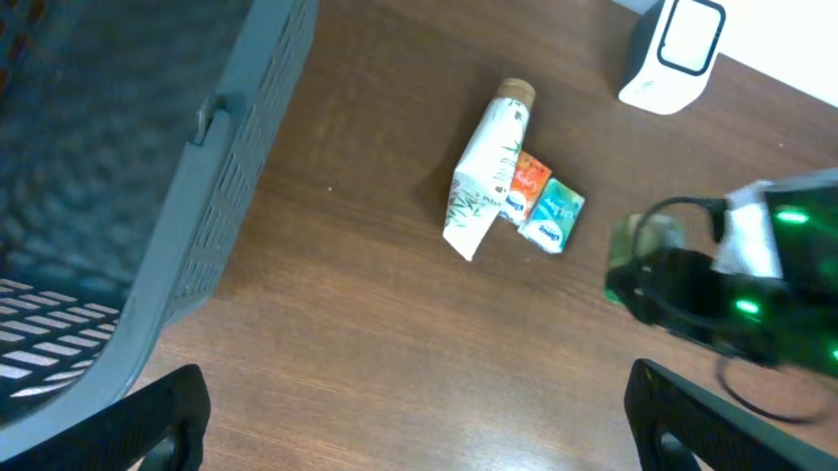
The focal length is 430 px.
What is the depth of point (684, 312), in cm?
32.3
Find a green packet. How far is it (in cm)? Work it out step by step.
Position in the image: (547, 226)
Opposite edges: (538, 243), (571, 189)
Span in the image = √((571 − 538)² + (243 − 189)²) = 63 px
Actual span ≈ 7.6 cm
Distance = focal length × actual span ÷ span in the image = 430 × 7.6 ÷ 63 = 51.9 cm
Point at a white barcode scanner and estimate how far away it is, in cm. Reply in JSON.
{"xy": [673, 46], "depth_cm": 51.3}
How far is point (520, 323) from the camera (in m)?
0.50
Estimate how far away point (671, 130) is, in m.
0.58
